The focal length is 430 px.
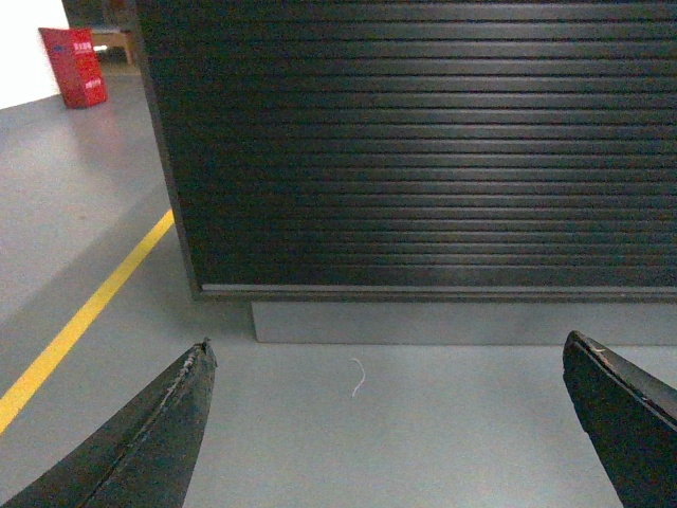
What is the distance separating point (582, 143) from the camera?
0.634 meters

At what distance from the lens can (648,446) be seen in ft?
0.246

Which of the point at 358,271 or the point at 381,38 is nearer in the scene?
the point at 381,38

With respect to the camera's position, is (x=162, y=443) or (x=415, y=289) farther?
(x=415, y=289)

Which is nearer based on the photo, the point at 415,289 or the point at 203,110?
the point at 203,110

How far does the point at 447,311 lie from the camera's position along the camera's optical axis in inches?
33.13

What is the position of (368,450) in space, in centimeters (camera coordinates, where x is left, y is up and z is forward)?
(-3.4, -30.8, 70.0)

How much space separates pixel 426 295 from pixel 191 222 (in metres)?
0.433

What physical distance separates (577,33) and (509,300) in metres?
0.441

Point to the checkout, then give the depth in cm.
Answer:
[423, 147], 64.3 cm

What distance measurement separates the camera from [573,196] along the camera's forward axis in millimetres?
679

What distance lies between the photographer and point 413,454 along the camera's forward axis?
27.32 inches

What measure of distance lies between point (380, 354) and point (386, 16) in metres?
0.610

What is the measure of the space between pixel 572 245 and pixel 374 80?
1.441 ft

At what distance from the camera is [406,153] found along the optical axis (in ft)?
2.130

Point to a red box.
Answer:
[75,67]

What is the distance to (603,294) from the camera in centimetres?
78.5

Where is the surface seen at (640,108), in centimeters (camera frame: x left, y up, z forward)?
(-43.1, 22.9, 62.3)

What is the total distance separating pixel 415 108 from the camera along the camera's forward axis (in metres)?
0.635
